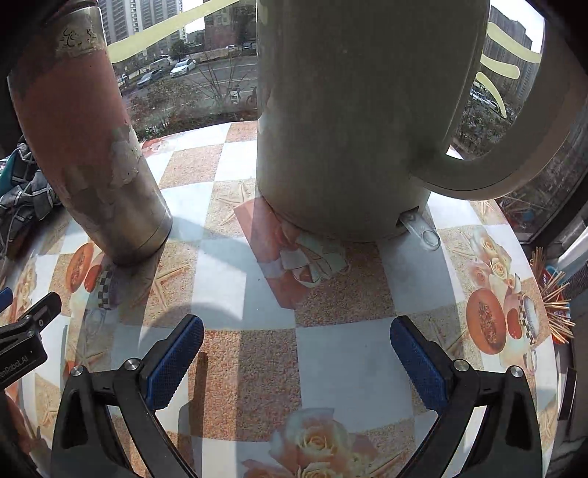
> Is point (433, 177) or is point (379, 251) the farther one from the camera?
point (379, 251)
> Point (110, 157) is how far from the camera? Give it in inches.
3.3
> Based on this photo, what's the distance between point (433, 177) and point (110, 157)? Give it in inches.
6.8
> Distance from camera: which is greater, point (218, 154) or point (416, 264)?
point (218, 154)
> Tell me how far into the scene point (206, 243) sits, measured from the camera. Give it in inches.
6.0
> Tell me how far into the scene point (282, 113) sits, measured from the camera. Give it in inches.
4.2
